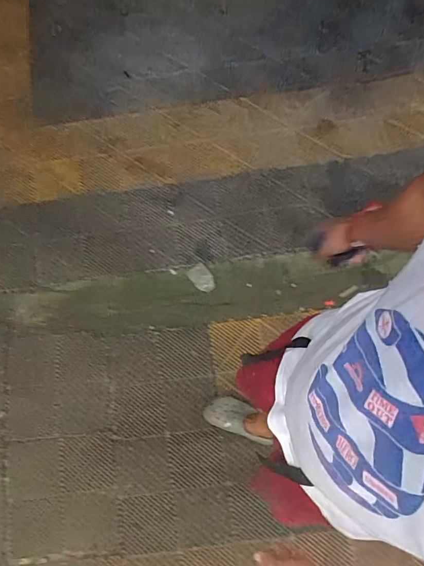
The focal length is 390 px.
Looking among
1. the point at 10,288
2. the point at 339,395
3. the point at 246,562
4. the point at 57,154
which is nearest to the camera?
the point at 339,395

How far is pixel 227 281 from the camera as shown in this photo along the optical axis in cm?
161.2

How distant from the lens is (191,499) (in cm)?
129.6

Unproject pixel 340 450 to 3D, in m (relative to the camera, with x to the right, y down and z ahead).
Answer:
(0.126, 0.172, 0.378)

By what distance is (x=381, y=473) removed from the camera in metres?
0.313

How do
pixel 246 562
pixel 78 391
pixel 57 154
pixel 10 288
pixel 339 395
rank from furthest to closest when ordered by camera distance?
pixel 57 154 → pixel 10 288 → pixel 78 391 → pixel 246 562 → pixel 339 395

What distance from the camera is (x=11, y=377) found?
4.728ft

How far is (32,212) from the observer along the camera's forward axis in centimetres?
169.2

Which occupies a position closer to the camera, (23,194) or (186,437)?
(186,437)

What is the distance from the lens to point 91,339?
150.2 centimetres

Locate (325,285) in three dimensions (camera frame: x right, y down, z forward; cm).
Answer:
(44.9, 3.6, 164.9)

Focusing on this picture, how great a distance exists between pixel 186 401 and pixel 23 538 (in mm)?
760

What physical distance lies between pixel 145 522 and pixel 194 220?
3.997 ft

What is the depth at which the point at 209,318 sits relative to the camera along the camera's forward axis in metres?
1.635

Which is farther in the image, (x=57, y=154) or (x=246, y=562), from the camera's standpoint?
(x=57, y=154)

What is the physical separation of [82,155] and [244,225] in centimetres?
80.5

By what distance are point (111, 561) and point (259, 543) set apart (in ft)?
1.726

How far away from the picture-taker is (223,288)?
5.291 feet

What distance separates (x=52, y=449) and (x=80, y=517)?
0.268 m

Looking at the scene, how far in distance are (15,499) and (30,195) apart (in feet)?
4.458

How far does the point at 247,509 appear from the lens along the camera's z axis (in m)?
1.298

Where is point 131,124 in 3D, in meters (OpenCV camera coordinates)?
(-0.371, -0.661, 1.816)

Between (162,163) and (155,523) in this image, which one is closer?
(155,523)
